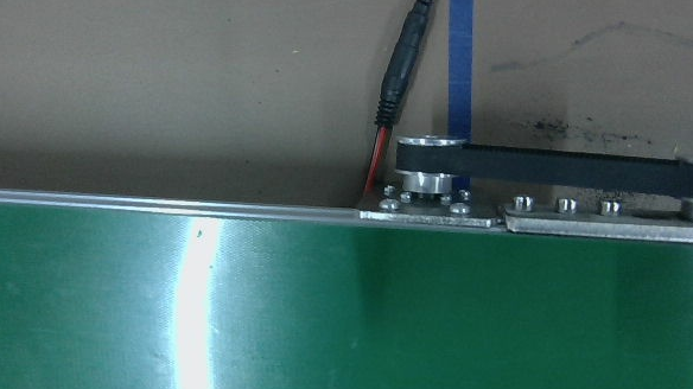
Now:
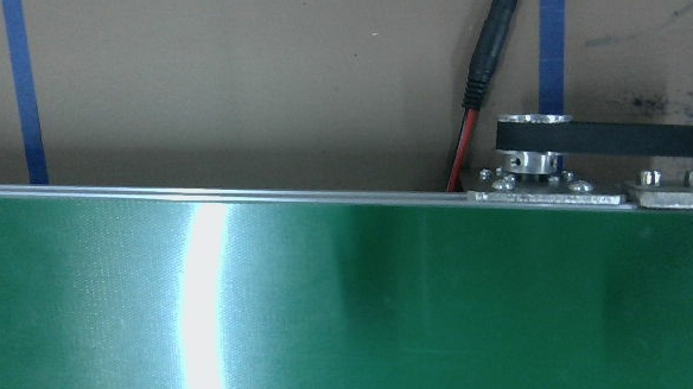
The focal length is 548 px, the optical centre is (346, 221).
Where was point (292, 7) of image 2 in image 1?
[218, 23]
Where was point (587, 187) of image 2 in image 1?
[465, 210]
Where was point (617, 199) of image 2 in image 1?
[488, 223]
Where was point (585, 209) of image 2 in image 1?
[461, 230]
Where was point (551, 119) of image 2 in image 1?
[443, 142]
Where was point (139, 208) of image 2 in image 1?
[53, 215]
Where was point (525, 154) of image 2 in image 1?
[420, 175]
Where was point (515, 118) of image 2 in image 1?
[411, 140]
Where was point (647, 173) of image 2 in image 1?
[520, 198]
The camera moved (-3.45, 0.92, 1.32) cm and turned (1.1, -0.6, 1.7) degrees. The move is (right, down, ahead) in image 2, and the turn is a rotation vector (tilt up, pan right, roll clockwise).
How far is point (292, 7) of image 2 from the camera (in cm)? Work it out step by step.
In image 1: (218, 23)
Lens distortion: small
Without the rotation = (218, 23) rotated by (-1.1, 0.6, -1.7) degrees = (219, 39)
Parallax in x = 219 - 292 = -73 px
Pixels from centre = 219 - 346 = -127 px
Depth = (focal length * move right - pixels from centre * move ahead) / parallax = (548 * (-3.45) - (-127) * 1.32) / (-73) = (-1890.6 - (-167.64)) / (-73) = -1722.96 / (-73) = 23.6 cm
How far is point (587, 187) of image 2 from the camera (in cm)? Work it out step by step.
In image 1: (465, 210)
Lens distortion: small
Without the rotation = (465, 210) rotated by (-1.1, 0.6, -1.7) degrees = (471, 217)
Parallax in x = 471 - 587 = -116 px
Pixels from centre = 471 - 346 = 125 px
Depth = (focal length * move right - pixels from centre * move ahead) / parallax = (548 * (-3.45) - 125 * 1.32) / (-116) = (-1890.6 - 165) / (-116) = -2055.6 / (-116) = 17.7 cm
